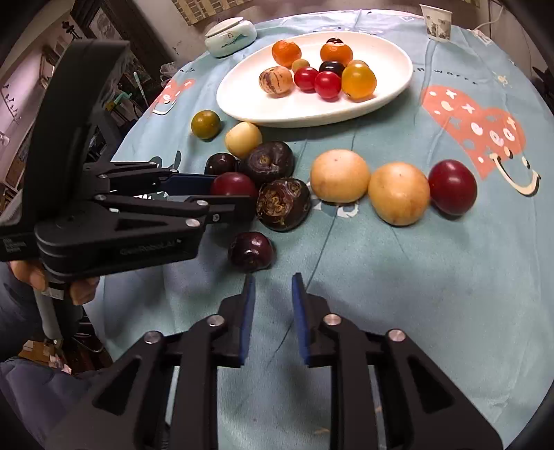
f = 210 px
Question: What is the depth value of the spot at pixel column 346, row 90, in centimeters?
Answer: 17.6 centimeters.

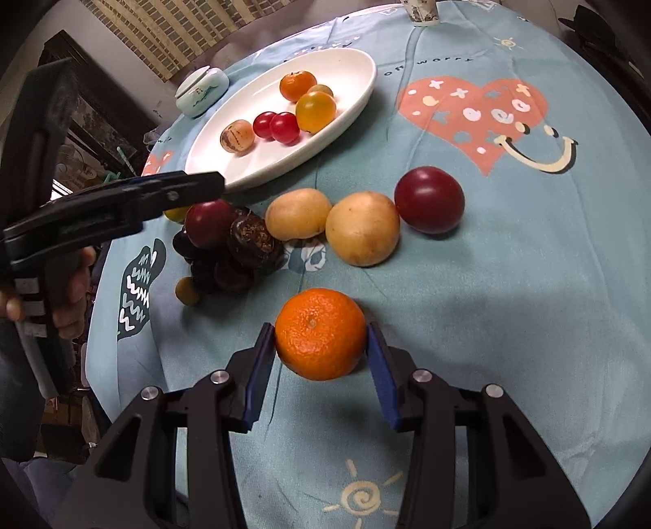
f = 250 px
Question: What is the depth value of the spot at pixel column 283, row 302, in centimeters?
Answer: 17.0 centimeters.

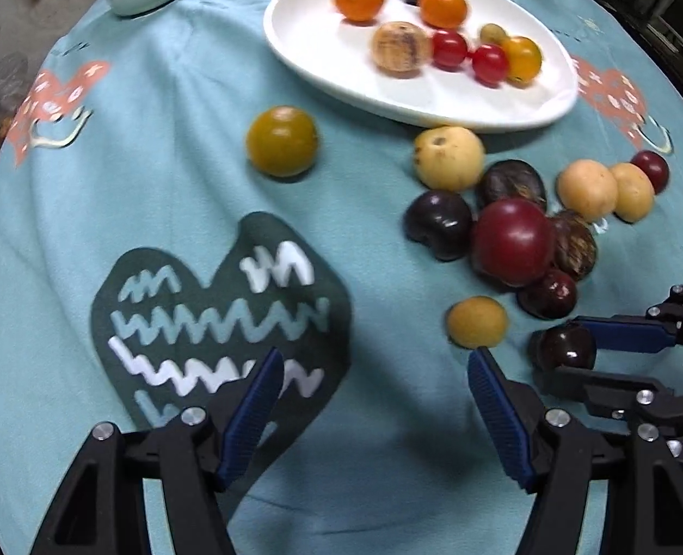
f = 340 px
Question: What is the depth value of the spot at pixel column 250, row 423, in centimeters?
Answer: 8.7 centimeters.

